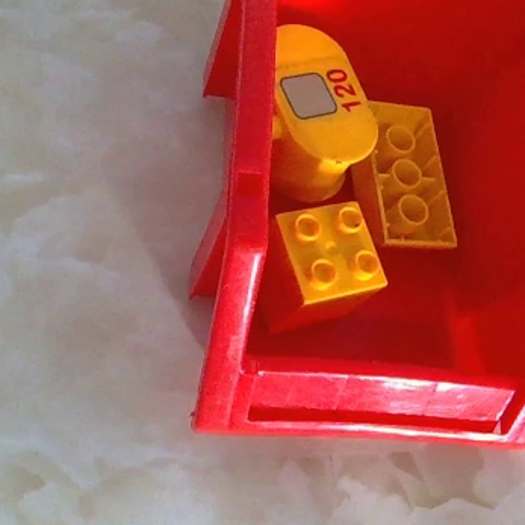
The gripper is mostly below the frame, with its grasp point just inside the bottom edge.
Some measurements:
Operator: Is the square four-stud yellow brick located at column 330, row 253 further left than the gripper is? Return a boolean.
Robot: False
